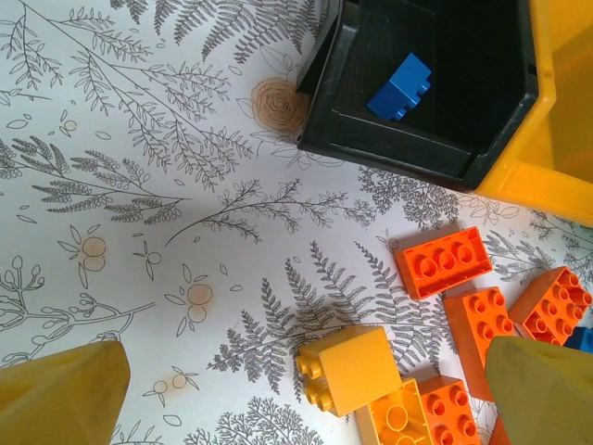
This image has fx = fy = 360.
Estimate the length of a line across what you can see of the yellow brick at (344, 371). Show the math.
Physical span ~ 5.1 cm
Opposite edges: (304, 387), (392, 354)
Span in the image = sqrt((392 - 304)**2 + (387 - 354)**2) = 94 px
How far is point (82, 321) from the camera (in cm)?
17.2
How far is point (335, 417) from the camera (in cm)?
19.9
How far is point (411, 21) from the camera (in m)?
0.289
